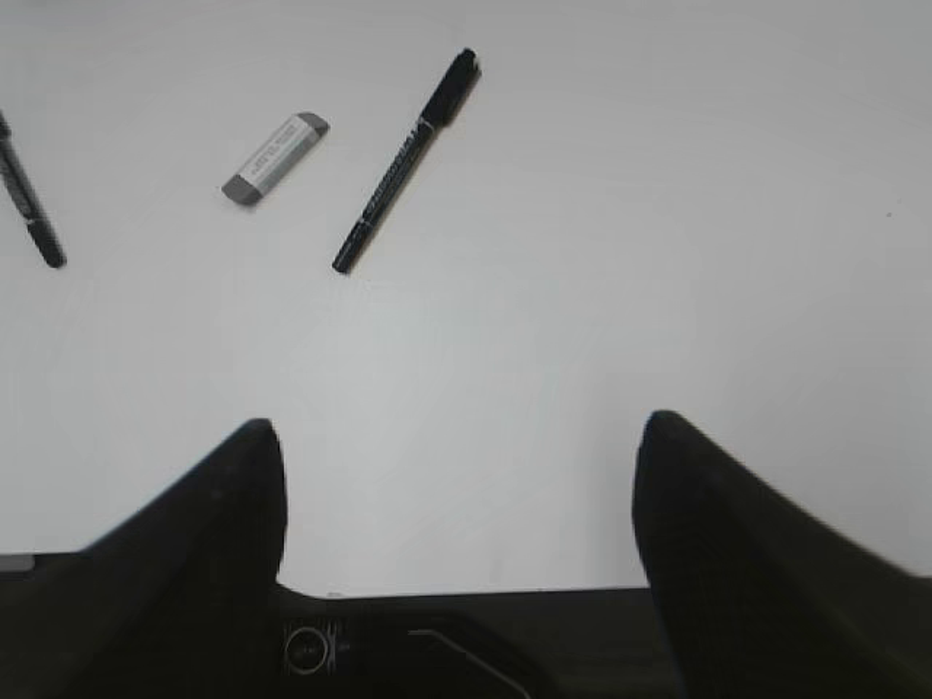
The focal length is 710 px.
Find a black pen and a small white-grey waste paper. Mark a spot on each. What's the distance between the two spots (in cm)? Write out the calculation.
Black pen: at (452, 91), depth ≈ 37.2 cm
Small white-grey waste paper: at (293, 139), depth ≈ 37.3 cm
Offset across the image ≈ 8.6 cm
Depth offset = 37.3 − 37.2 = 0.1 cm
Total distance = √(offset across the image² + depth offset²) = √(8.6² + 0.1²) = 8.6 cm
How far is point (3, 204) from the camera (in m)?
0.395
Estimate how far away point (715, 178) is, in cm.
34.8
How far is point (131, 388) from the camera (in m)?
0.352
